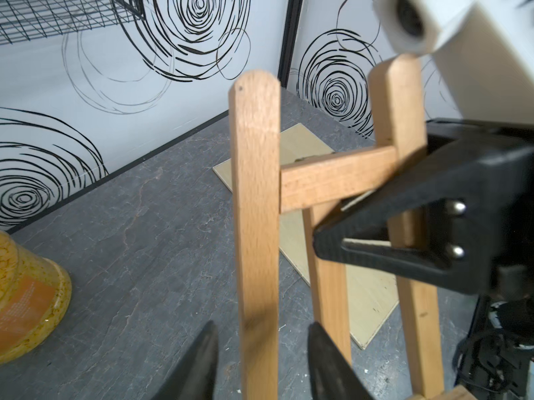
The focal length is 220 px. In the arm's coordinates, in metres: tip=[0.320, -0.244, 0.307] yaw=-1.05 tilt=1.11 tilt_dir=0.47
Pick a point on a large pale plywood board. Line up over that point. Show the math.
Large pale plywood board: at (380, 302)
Where the gripper would land: (259, 335)
Gap right in the image ≈ 0.245 m
Gap up in the image ≈ 0.087 m
Image right, in the arm's axes = (cos(yaw), sin(yaw)) = (cos(-1.05), sin(-1.05)) = (0.498, -0.867)
Image up, in the arm's axes = (-sin(yaw), cos(yaw)) = (0.867, 0.498)
Move = gap right · image right + gap up · image up = 0.245 · (0.498, -0.867) + 0.087 · (0.867, 0.498) = (0.197, -0.169) m
Goal = tip + move = (0.320, -0.244) + (0.197, -0.169) = (0.517, -0.413) m
Length of the move = √(0.197² + (-0.169)²) = 0.260 m
Lined up to begin with (within 0.02 m)? 0.260 ≥ 0.02, so no
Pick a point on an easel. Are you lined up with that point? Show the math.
Easel: at (309, 185)
Where the gripper would land: (259, 335)
Gap right in the image ≈ 0.017 m
Gap up in the image ≈ 0.049 m
Image right, in the arm's axes = (cos(yaw), sin(yaw)) = (cos(-1.05), sin(-1.05)) = (0.498, -0.867)
Image up, in the arm's axes = (-sin(yaw), cos(yaw)) = (0.867, 0.498)
Move = gap right · image right + gap up · image up = 0.017 · (0.498, -0.867) + 0.049 · (0.867, 0.498) = (0.051, 0.010) m
Goal = tip + move = (0.320, -0.244) + (0.051, 0.010) = (0.371, -0.234) m
Length of the move = √(0.051² + 0.010²) = 0.052 m
Lined up (within 0.02 m)? 0.052 ≥ 0.02, so no
